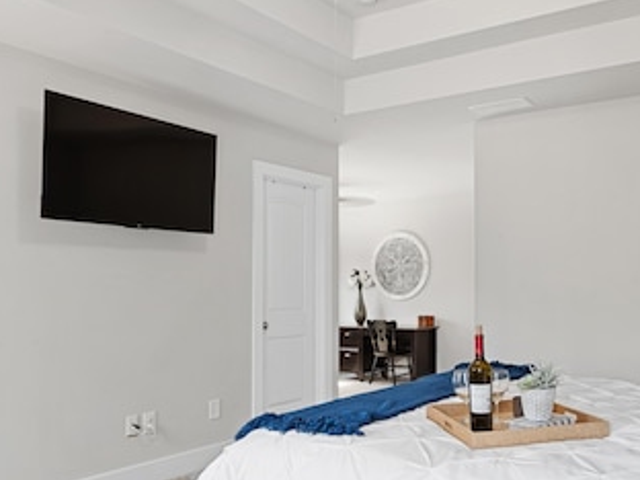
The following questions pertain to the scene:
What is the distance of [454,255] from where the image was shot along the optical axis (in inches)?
329

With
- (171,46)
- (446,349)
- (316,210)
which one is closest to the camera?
(171,46)

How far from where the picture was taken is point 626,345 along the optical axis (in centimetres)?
392

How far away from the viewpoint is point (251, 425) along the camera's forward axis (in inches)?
89.9

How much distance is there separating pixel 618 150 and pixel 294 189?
2353mm

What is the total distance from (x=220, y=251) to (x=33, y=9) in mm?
1868

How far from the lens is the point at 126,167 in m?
3.77

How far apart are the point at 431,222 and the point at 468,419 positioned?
22.0ft

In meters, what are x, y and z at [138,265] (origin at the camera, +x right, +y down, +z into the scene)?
(-1.03, 0.16, 4.01)

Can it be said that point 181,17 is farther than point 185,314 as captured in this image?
No

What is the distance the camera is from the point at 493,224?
456 centimetres

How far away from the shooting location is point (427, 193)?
8471 mm

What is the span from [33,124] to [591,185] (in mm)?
3221

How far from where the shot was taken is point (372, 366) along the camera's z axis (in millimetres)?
8315

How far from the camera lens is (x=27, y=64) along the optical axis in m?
3.57

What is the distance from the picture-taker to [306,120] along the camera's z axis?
466 cm

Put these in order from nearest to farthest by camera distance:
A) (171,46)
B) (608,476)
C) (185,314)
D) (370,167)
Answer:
(608,476) < (171,46) < (185,314) < (370,167)

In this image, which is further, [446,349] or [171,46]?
[446,349]

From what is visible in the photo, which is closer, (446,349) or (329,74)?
(329,74)

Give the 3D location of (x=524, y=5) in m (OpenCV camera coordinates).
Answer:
(1.06, -1.21, 3.42)

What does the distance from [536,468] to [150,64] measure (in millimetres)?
2894

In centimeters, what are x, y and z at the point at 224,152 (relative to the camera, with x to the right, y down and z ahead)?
(-61, -56, 454)

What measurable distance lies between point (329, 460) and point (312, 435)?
174 mm
